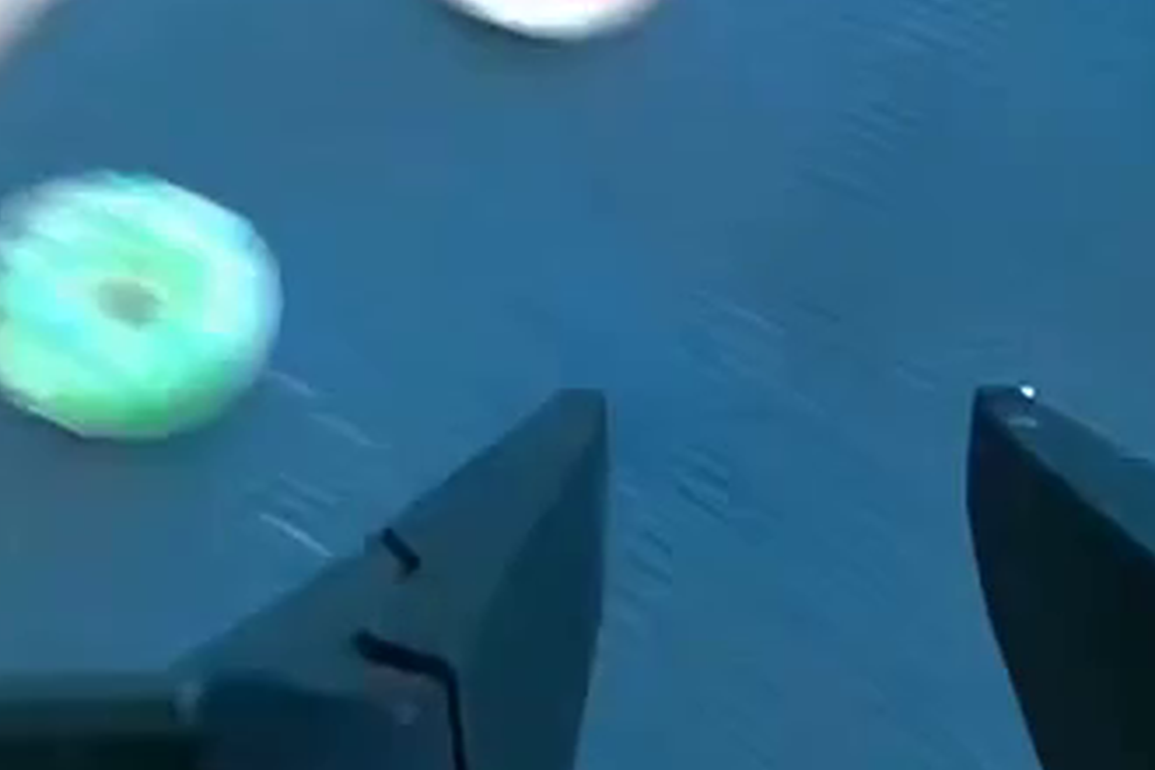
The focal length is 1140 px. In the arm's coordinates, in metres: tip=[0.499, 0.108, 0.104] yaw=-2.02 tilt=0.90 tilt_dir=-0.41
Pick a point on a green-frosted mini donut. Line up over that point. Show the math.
Green-frosted mini donut: at (124, 299)
Spot straight below the gripper: (778, 647)
Error right in the image ≈ -0.127 m
Error up in the image ≈ 0.063 m
Image right, in the arm's axes = (cos(yaw), sin(yaw)) = (cos(-2.02), sin(-2.02)) = (-0.434, -0.901)
Image up, in the arm's axes = (-sin(yaw), cos(yaw)) = (0.901, -0.434)
Move = error right × image right + error up × image up = -0.127 × (-0.434, -0.901) + 0.063 × (0.901, -0.434) = (0.112, 0.087) m
Target = tip + move = (0.499, 0.108) + (0.112, 0.087) = (0.611, 0.195) m
Distance to move = √(0.112² + 0.087²) = 0.142 m
Already lined up (within 0.02 m)? 0.142 ≥ 0.02, so no
